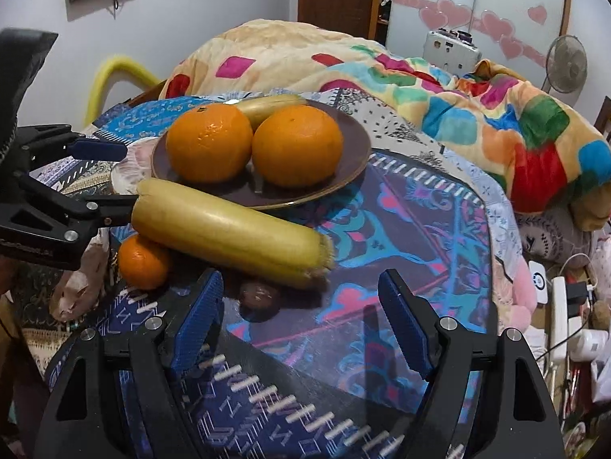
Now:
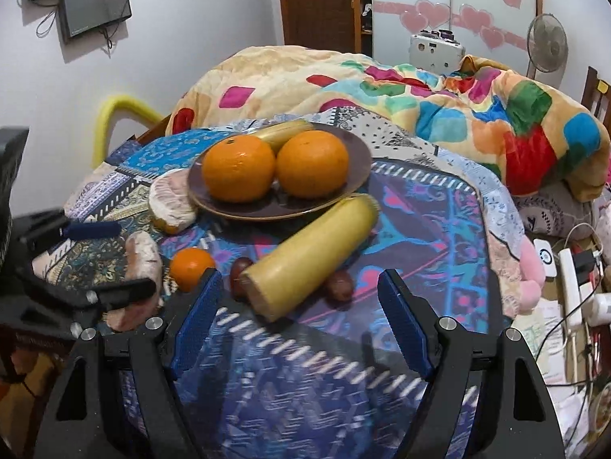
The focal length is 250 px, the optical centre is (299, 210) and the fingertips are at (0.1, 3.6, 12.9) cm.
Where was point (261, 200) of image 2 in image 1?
[231, 184]
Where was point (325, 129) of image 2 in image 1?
[319, 107]
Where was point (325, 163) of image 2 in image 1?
[312, 147]
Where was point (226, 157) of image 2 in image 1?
[194, 127]
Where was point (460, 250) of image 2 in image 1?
[462, 275]
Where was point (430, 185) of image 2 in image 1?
[435, 189]
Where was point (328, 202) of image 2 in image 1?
[312, 195]
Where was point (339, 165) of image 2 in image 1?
[329, 150]
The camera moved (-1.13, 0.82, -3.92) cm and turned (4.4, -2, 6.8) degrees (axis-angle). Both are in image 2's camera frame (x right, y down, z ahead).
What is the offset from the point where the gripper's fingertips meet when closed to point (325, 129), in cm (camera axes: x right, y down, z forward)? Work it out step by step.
Same point in image 1: (319, 107)
Lens distortion: small
Without the rotation = (319, 107) rotated by (-4.4, 2, -6.8) degrees = (316, 126)
Disparity in x = 316 - 325 = -9 px, too small to triangulate
Estimated depth: about 30.9 cm
Right of the camera: about 3.4 cm
Down from the camera: about -10.5 cm
From the fingertips = (right, down, depth) - fingertips = (3.4, -10.5, 30.9) - (0.1, 3.6, 12.9) = (3.3, -14.1, 18.0) cm
Would the fingertips close on that exact spot? no
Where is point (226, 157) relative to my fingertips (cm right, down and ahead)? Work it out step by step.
Same point in image 1: (194, 127)
Lens distortion: too large to triangulate
Estimated depth: about 19.3 cm
Right of the camera: about -5.9 cm
Down from the camera: about -4.3 cm
From the fingertips = (right, down, depth) - fingertips = (-5.9, -4.3, 19.3) - (0.1, 3.6, 12.9) = (-6.0, -7.9, 6.4) cm
Would the fingertips close on that exact spot? no
